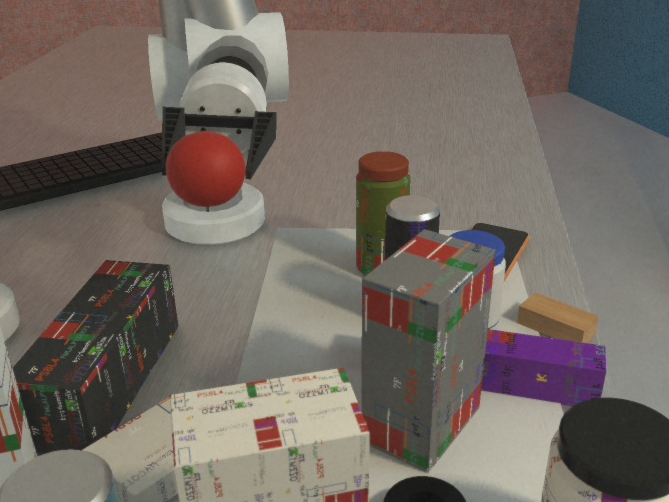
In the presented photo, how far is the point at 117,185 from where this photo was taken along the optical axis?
112.0 centimetres

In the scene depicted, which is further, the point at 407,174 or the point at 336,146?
the point at 336,146

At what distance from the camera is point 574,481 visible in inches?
18.00

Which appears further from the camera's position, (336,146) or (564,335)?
(336,146)

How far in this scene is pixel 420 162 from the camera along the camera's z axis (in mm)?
1182

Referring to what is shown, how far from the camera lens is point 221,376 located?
28.57 inches

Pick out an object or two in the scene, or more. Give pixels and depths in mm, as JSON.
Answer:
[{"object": "block", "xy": [557, 319], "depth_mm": 760}, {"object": "jar", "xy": [613, 482], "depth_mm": 437}]

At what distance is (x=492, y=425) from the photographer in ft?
2.159

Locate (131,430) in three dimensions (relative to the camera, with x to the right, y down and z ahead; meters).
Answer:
(-0.166, 0.147, 0.622)

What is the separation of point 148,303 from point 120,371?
0.252 feet

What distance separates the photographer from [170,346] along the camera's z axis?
769 mm

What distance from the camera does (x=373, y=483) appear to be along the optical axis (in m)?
0.602

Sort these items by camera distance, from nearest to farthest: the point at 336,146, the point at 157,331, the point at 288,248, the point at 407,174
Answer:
the point at 157,331
the point at 407,174
the point at 288,248
the point at 336,146

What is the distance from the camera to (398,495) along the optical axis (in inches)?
22.28

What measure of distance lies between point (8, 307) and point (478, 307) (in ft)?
1.581

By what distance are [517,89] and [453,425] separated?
102.7 cm

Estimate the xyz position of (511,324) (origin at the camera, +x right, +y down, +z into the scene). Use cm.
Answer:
(18.6, 7.7, 79.2)

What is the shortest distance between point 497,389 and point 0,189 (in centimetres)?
75.6
